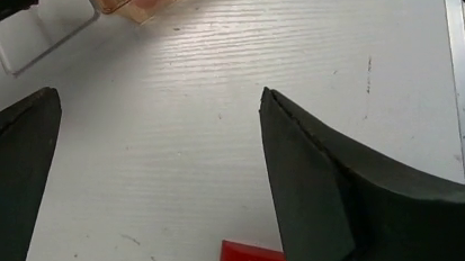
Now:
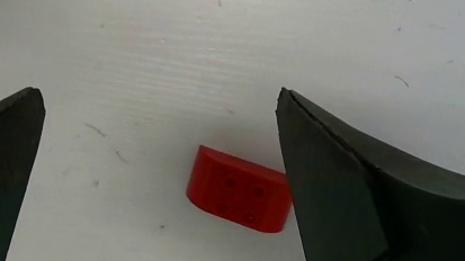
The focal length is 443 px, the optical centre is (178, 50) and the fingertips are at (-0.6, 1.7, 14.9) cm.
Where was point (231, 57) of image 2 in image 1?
[236, 160]
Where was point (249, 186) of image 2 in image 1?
out of view
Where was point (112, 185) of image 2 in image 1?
out of view
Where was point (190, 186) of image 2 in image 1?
out of view
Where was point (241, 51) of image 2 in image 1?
[244, 153]
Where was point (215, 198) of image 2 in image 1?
out of view
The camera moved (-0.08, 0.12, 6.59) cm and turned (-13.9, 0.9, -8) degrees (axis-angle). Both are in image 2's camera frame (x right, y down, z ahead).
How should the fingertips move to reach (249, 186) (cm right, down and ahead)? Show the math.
Match in image 1: out of view, so can't triangulate
Depth ≈ 25.0 cm
Right of the camera = (x − centre x) × depth / focal length = (249 − 178) × 25.0 / 443 = 4.0 cm
Down from the camera = (y − centre y) × depth / focal length = (186 − 50) × 25.0 / 443 = 7.7 cm
Offset = (right, down, depth) − fingertips = (4.0, 7.7, 25.0) − (-0.6, 1.7, 14.9) = (4.6, 6.0, 10.1) cm
Would closing now pinch that exact spot? no
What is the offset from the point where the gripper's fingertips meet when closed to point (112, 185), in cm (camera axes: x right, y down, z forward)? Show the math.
Match in image 1: out of view, so can't triangulate
Depth ≈ 28.6 cm
Right of the camera = (x − centre x) × depth / focal length = (112 − 178) × 28.6 / 443 = -4.3 cm
Down from the camera = (y − centre y) × depth / focal length = (185 − 50) × 28.6 / 443 = 8.7 cm
Offset = (right, down, depth) − fingertips = (-4.3, 8.7, 28.6) − (-0.6, 1.7, 14.9) = (-3.7, 7.0, 13.7) cm
Would closing now pinch that exact spot? no
